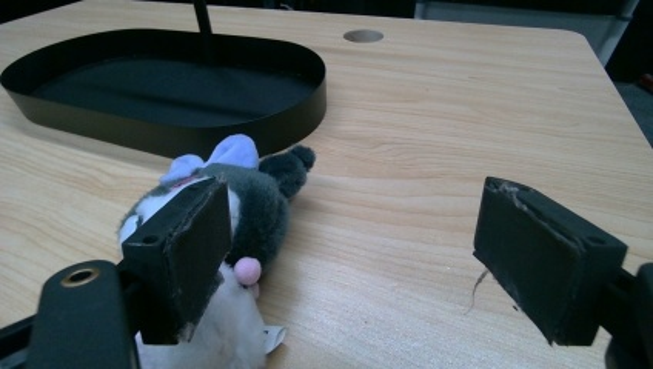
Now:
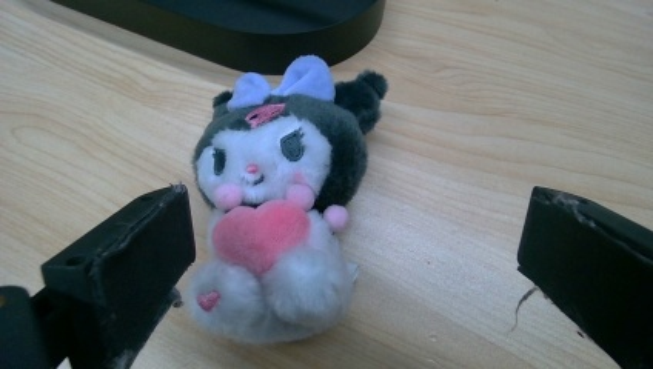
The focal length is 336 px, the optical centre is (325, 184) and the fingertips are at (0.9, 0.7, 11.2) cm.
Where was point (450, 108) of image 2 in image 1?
[387, 175]
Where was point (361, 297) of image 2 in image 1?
[288, 366]
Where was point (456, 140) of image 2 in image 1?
[394, 202]
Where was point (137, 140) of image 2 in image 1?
[86, 228]
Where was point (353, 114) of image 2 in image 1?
[273, 177]
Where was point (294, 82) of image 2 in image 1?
[220, 155]
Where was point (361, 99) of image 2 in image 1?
[284, 165]
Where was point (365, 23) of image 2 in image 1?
[304, 113]
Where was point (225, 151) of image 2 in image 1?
[144, 215]
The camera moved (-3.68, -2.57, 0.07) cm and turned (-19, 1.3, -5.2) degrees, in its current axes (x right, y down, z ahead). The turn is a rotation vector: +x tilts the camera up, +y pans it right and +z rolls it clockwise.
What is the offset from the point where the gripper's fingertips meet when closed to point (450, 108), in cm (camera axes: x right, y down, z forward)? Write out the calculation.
Match in image 1: (387, 175)
Lens distortion: small
Corrected for the turn = (387, 175) rotated by (19, -1.3, 5.2) degrees = (389, 64)
Shift in x = 389 - 450 = -61 px
Pixels from centre = 389 - 325 = 64 px
Depth = (focal length × move right - pixels from centre × move ahead) / shift = (336 × (-3.68) - 64 × 0.07) / (-61) = (-1236.48 - 4.48) / (-61) = -1240.96 / (-61) = 20.3 cm
Right of the camera = (x - centre x) × depth / focal length = (450 - 325) × 20.3 / 336 = 7.6 cm
Down from the camera = (y - centre y) × depth / focal length = (108 - 184) × 20.3 / 336 = -4.6 cm
Offset = (right, down, depth) - fingertips = (7.6, -4.6, 20.3) - (0.9, 0.7, 11.2) = (6.7, -5.3, 9.1) cm
Between the fingers? no
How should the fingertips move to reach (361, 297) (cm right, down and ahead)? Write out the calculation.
Match in image 1: (288, 366)
Lens distortion: small
Corrected for the turn = (288, 366) rotated by (19, -1.3, 5.2) degrees = (275, 236)
Shift in x = 275 - 361 = -86 px
Pixels from centre = 275 - 325 = -50 px
Depth = (focal length × move right - pixels from centre × move ahead) / shift = (336 × (-3.68) - (-50) × 0.07) / (-86) = (-1236.48 - (-3.5)) / (-86) = -1232.98 / (-86) = 14.3 cm
Right of the camera = (x - centre x) × depth / focal length = (361 - 325) × 14.3 / 336 = 1.5 cm
Down from the camera = (y - centre y) × depth / focal length = (297 - 184) × 14.3 / 336 = 4.8 cm
Offset = (right, down, depth) - fingertips = (1.5, 4.8, 14.3) - (0.9, 0.7, 11.2) = (0.6, 4.1, 3.1) cm
Between the fingers? no
